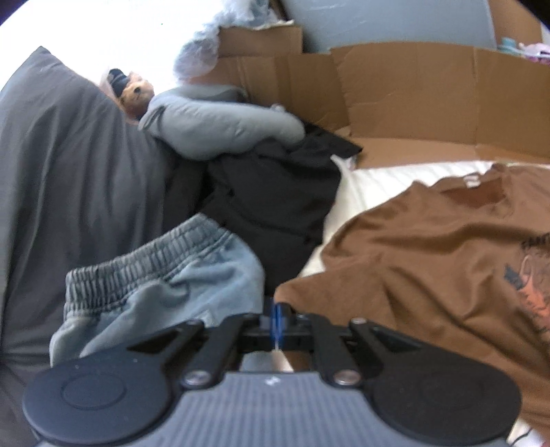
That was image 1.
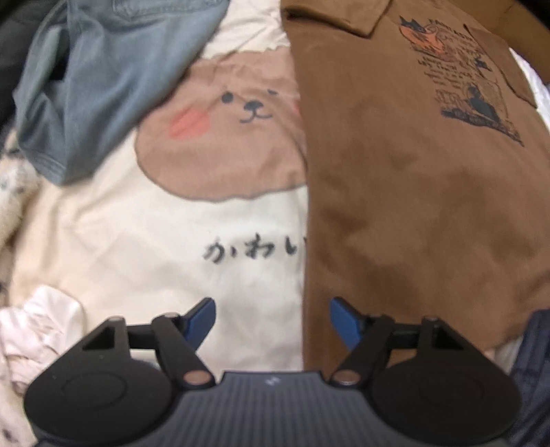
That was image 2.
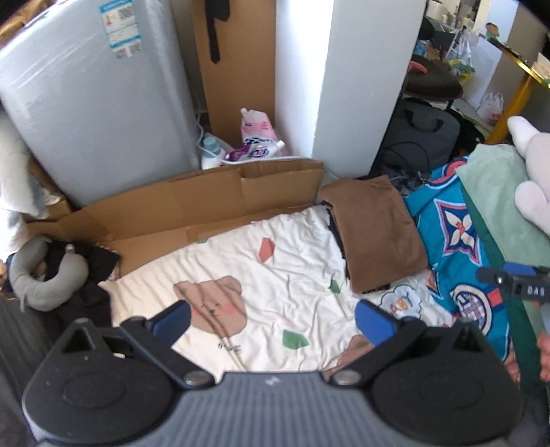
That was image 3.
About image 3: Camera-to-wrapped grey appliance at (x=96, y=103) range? ~411mm
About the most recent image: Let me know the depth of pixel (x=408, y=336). ~78mm
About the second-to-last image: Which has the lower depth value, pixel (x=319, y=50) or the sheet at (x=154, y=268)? The sheet at (x=154, y=268)
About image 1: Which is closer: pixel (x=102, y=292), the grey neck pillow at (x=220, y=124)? Pixel (x=102, y=292)
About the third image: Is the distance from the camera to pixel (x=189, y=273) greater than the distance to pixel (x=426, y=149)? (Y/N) N
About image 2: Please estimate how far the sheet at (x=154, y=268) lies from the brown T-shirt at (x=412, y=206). ~207mm
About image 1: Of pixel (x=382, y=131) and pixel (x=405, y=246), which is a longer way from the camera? Pixel (x=382, y=131)
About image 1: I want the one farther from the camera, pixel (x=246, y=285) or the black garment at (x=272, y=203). The black garment at (x=272, y=203)
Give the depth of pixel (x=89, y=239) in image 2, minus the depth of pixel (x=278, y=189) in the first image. -149mm
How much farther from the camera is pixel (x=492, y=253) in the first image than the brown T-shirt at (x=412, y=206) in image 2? 31mm
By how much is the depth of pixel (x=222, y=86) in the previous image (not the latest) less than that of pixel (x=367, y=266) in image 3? 484mm
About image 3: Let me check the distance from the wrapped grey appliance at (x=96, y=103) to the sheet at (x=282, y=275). ~684mm
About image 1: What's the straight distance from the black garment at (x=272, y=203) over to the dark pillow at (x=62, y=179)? ~298mm
